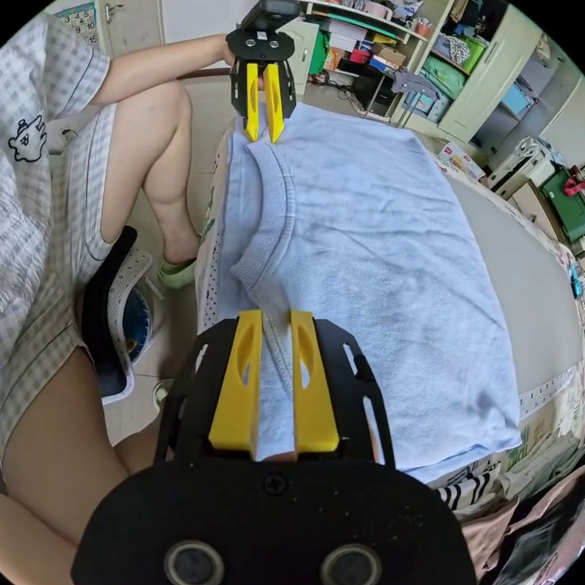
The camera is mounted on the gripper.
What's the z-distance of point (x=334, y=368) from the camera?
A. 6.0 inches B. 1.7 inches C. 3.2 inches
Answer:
C. 3.2 inches
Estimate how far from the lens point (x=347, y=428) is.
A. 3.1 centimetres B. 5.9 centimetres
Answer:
B. 5.9 centimetres
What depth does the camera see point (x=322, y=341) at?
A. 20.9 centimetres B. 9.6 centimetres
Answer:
B. 9.6 centimetres
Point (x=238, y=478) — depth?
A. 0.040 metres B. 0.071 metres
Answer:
A. 0.040 metres
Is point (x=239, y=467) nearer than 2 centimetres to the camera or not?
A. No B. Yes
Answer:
A. No
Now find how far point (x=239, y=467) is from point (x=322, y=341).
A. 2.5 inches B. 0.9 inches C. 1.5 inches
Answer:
A. 2.5 inches
